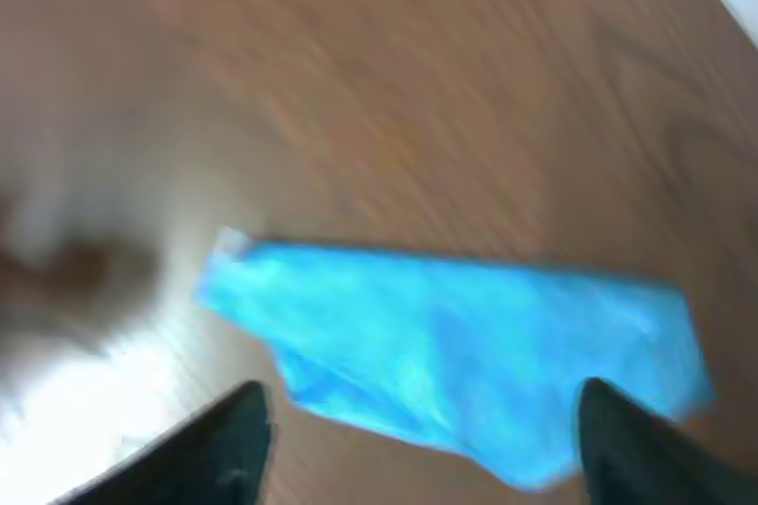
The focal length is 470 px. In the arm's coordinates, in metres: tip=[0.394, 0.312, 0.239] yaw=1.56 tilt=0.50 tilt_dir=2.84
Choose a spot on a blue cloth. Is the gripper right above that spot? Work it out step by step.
Blue cloth: at (439, 351)
Going straight down, the gripper lands at: (367, 307)
Offset right in the image ≈ 0.053 m
Offset up in the image ≈ -0.033 m
Image right, in the arm's axes = (cos(yaw), sin(yaw)) = (cos(1.56), sin(1.56)) = (0.011, 1.000)
Image up, in the arm's axes = (-sin(yaw), cos(yaw)) = (-1.000, 0.011)
Move = offset right × image right + offset up × image up = 0.053 × (0.011, 1.000) + (-0.033) × (-1.000, 0.011) = (0.034, 0.053) m
New position = tip + move = (0.394, 0.312) + (0.034, 0.053) = (0.428, 0.365) m
Distance to move = √(0.034² + 0.053²) = 0.063 m
Lined up (within 0.02 m)? 0.063 ≥ 0.02, so no
